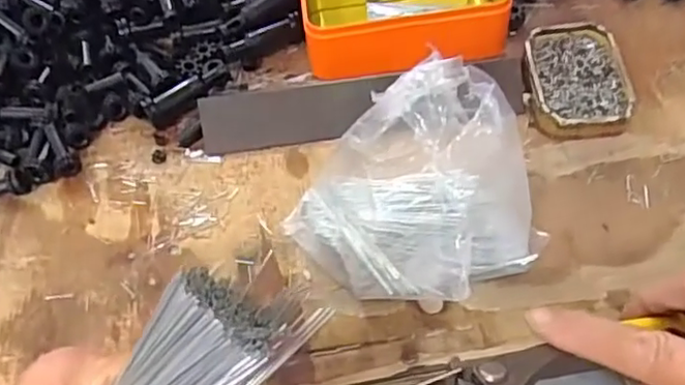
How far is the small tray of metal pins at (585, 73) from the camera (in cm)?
44.5
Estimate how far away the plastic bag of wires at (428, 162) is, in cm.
37.1
